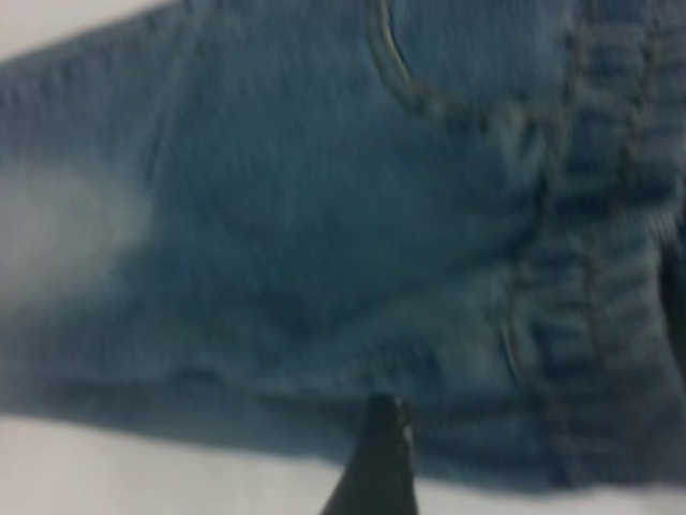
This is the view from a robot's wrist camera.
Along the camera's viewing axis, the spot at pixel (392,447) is 102 mm out.
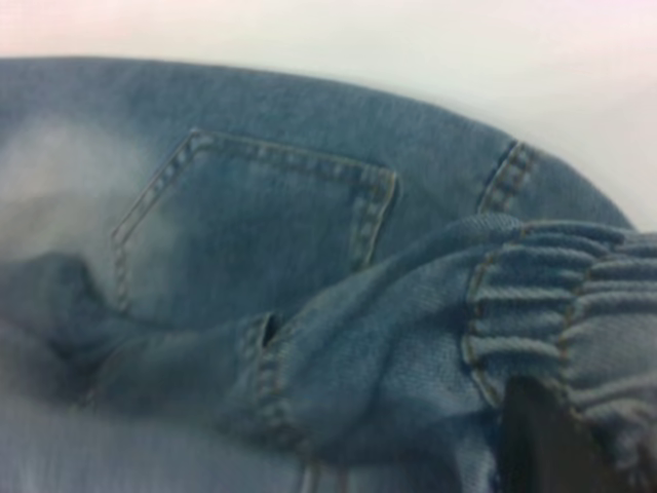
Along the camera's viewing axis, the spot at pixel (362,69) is 267 mm out.
